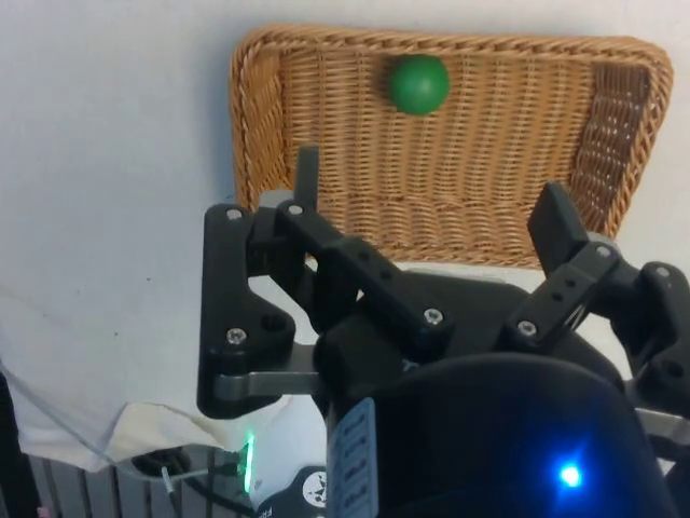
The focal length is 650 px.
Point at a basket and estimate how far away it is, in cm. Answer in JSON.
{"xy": [442, 186], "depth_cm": 54.9}
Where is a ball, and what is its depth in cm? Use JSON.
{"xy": [421, 81], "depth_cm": 44.8}
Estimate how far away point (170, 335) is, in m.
0.68
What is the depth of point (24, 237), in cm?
59.2
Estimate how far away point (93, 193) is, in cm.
56.2
